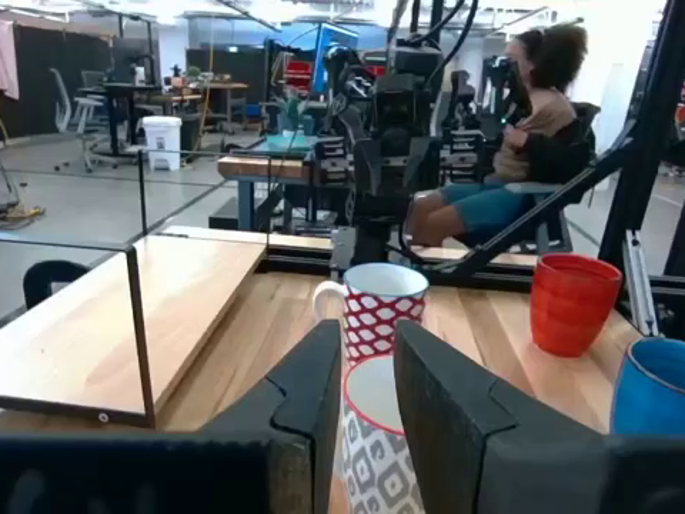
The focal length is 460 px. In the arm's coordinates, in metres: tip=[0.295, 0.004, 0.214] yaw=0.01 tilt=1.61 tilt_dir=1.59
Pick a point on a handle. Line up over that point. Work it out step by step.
Handle: at (328, 286)
Spot straight below the gripper: below the picture
Gap right in the picture ≈ -0.009 m
Gap up in the picture ≈ 0.336 m
Picture right, in the arm's axes = (cos(yaw), sin(yaw)) = (cos(0.01), sin(0.01)) = (1.000, 0.010)
Picture up, in the arm's axes = (-sin(yaw), cos(yaw)) = (-0.010, 1.000)
Move = gap right · picture right + gap up · picture up = -0.009 · (1.000, 0.010) + 0.336 · (-0.010, 1.000) = (-0.012, 0.336) m
Goal = tip + move = (0.295, 0.004) + (-0.012, 0.336) = (0.283, 0.340) m
Length of the move = √((-0.012)² + 0.336²) = 0.336 m
Already lined up (within 0.02 m)? 0.336 ≥ 0.02, so no
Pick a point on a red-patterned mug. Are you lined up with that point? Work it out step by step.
Red-patterned mug: at (381, 306)
Spot straight below the gripper: below the picture
Gap right in the picture ≈ 0.041 m
Gap up in the picture ≈ 0.301 m
Picture right, in the arm's axes = (cos(yaw), sin(yaw)) = (cos(0.01), sin(0.01)) = (1.000, 0.010)
Picture up, in the arm's axes = (-sin(yaw), cos(yaw)) = (-0.010, 1.000)
Move = gap right · picture right + gap up · picture up = 0.041 · (1.000, 0.010) + 0.301 · (-0.010, 1.000) = (0.038, 0.301) m
Goal = tip + move = (0.295, 0.004) + (0.038, 0.301) = (0.333, 0.305) m
Length of the move = √(0.038² + 0.301²) = 0.303 m
Lined up (within 0.02 m)? 0.303 ≥ 0.02, so no
